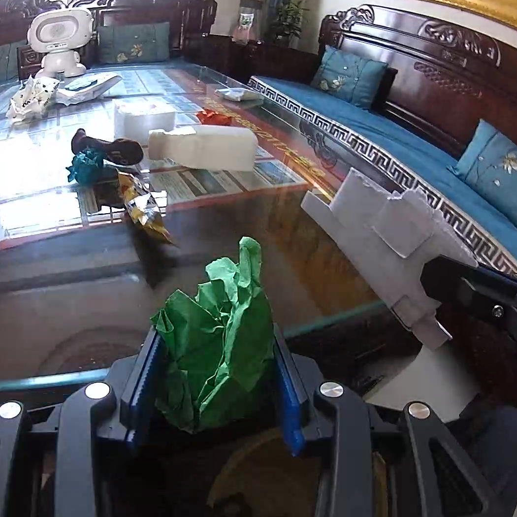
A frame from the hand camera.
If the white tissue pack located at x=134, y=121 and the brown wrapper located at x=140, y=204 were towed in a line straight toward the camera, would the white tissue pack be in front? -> No.
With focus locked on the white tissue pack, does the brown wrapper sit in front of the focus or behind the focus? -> In front of the focus.
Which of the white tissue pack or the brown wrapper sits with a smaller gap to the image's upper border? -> The white tissue pack.
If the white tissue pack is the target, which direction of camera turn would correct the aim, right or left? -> Left.
